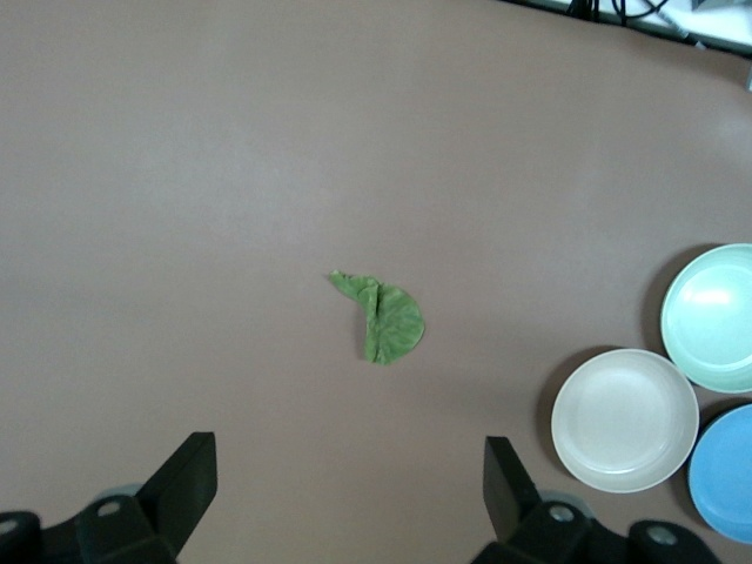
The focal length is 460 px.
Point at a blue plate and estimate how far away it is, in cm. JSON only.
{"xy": [722, 458], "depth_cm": 62.4}
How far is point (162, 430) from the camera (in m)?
0.632
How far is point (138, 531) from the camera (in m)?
0.102
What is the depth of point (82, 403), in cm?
63.0
